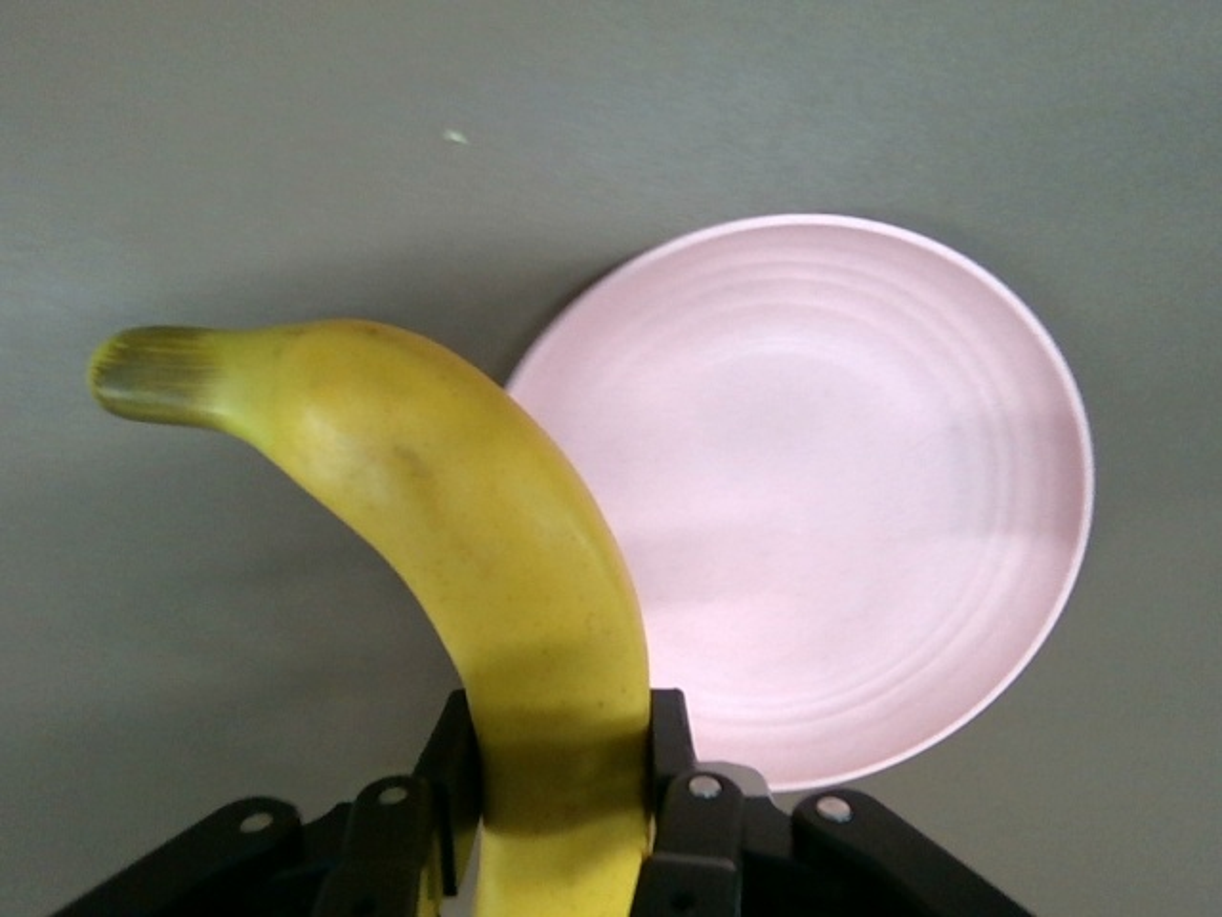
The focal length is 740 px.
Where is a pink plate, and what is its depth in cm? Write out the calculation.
Location: (821, 425)
Edges: (714, 228), (958, 726)
Size in the image = sqrt((958 - 714)**2 + (726 - 228)**2) = 555 px
True size ~ 19.2 cm
Distance = focal length * true size / size in the image = 740 * 19.2 / 555 = 25.6 cm
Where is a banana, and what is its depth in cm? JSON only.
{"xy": [401, 438], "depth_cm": 12.0}
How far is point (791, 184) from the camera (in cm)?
23.4
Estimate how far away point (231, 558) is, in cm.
26.8
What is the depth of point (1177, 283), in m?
0.244
